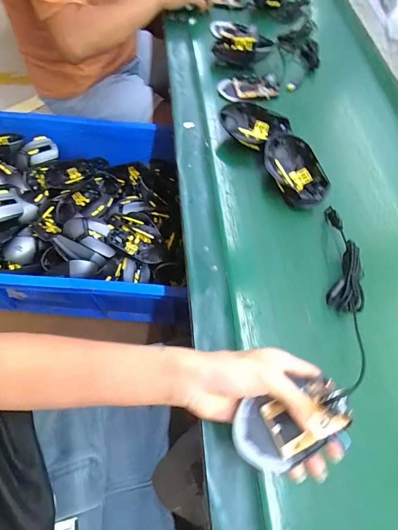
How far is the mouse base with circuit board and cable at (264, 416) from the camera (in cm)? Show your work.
Endpoints: (353, 241), (253, 467)
Actual span ≈ 27.9 cm
Span in pixels = √((353 − 253)² + (467 − 241)²) = 247 px
Focal length ≈ 320 px
Distance from the camera = focal length × actual span / span in pixels = 320 × 27.9 / 247 = 36.1 cm
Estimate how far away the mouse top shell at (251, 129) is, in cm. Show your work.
Endpoints: (227, 104), (288, 131)
Actual span ≈ 11.0 cm
Span in pixels = √((288 − 227)² + (131 − 104)²) = 67 px
Distance from the camera = focal length × actual span / span in pixels = 320 × 11.0 / 67 = 52.5 cm
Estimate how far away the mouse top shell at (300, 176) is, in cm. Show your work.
Endpoints: (274, 134), (316, 205)
Actual span ≈ 12.4 cm
Span in pixels = √((316 − 274)² + (205 − 134)²) = 82 px
Distance from the camera = focal length × actual span / span in pixels = 320 × 12.4 / 82 = 48.4 cm
